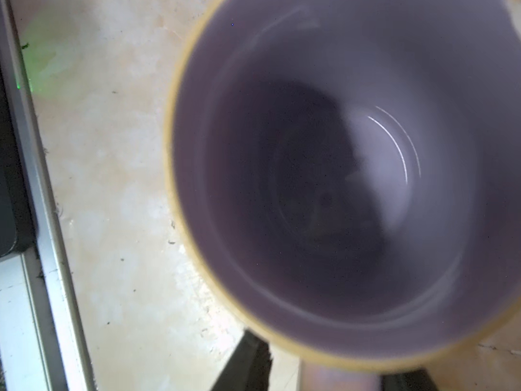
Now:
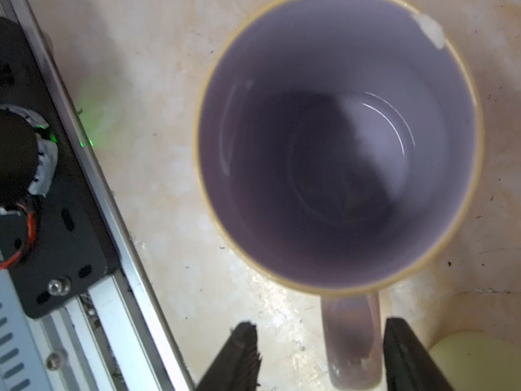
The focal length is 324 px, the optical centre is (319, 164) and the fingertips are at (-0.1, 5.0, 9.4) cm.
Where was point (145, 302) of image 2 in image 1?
[58, 295]
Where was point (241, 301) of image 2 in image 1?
[183, 312]
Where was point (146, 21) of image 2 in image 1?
out of view
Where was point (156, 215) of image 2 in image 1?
[96, 189]
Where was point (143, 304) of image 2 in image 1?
[55, 296]
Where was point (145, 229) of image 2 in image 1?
[78, 204]
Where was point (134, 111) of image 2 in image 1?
[94, 60]
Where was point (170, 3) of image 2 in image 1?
out of view
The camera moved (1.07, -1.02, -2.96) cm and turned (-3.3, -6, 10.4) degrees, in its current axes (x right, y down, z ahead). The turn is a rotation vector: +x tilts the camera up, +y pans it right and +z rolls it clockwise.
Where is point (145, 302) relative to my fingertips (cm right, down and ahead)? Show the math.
Match in image 1: (58, 295)
Lens distortion: small
With the camera's turn undone = (58, 295) rotated by (3.3, 6, -10.4) degrees = (138, 303)
Shift in x = 138 - 145 = -7 px, too small to triangulate
Depth by eye ≈ 22.1 cm
Right of the camera ≈ -11.9 cm
Down from the camera ≈ 8.9 cm
Offset = (right, down, depth) - fingertips = (-11.9, 8.9, 22.1) - (-0.1, 5.0, 9.4) = (-11.8, 3.9, 12.7) cm
Between the fingers? no
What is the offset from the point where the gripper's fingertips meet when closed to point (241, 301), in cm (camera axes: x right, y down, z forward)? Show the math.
Match in image 1: (183, 312)
Lens distortion: small
With the camera's turn undone = (183, 312) rotated by (3.3, 6, -10.4) degrees = (249, 303)
Shift in x = 249 - 241 = 8 px, too small to triangulate
Depth by eye ≈ 21.2 cm
Right of the camera ≈ -5.1 cm
Down from the camera ≈ 8.4 cm
Offset = (right, down, depth) - fingertips = (-5.1, 8.4, 21.2) - (-0.1, 5.0, 9.4) = (-5.0, 3.4, 11.8) cm
Between the fingers? no
